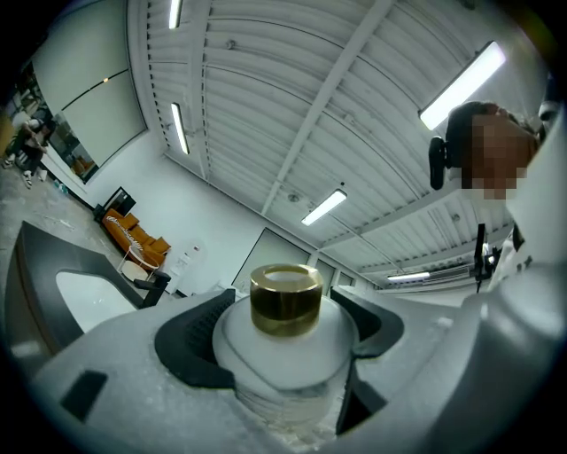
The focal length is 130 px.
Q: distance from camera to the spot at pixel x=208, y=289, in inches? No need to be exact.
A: 103 inches
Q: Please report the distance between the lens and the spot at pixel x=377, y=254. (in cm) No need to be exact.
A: 306 centimetres
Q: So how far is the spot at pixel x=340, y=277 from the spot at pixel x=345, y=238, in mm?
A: 1917 millimetres
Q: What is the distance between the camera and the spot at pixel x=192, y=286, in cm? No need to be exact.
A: 250 centimetres
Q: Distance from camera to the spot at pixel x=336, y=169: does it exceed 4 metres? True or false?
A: false
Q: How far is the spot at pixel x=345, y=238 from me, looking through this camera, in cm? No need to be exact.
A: 295 centimetres
